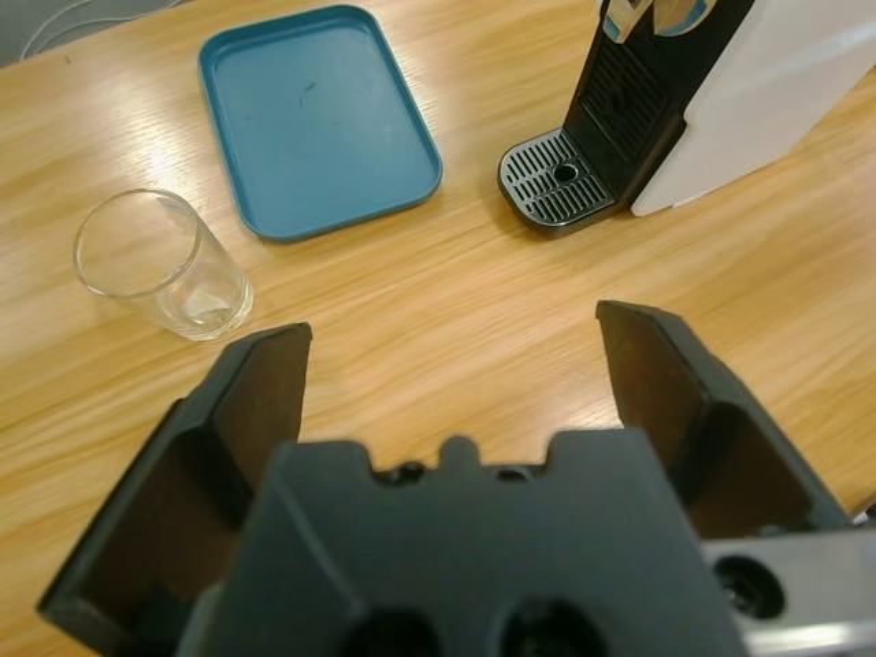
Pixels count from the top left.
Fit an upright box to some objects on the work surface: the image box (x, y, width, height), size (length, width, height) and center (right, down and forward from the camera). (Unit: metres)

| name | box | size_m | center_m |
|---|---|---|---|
| clear drinking glass | [74, 189, 179, 152] | [0.082, 0.072, 0.081] | [-0.175, -0.038, 0.278] |

